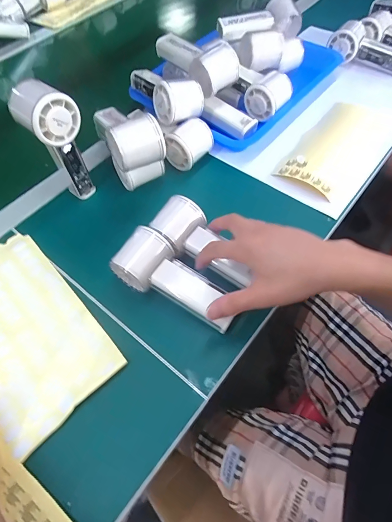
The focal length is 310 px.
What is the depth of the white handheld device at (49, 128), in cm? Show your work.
Edges: (13, 88), (94, 192)
Actual span ~ 17.3 cm
Apparent span = sqrt((94 - 13)**2 + (192 - 88)**2) = 132 px
Depth = focal length * actual span / apparent span = 310 * 17.3 / 132 = 40.6 cm
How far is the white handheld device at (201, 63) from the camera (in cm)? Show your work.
Edges: (166, 34), (225, 87)
Actual span ~ 12.7 cm
Apparent span = sqrt((225 - 166)**2 + (87 - 34)**2) = 79 px
Depth = focal length * actual span / apparent span = 310 * 12.7 / 79 = 49.8 cm
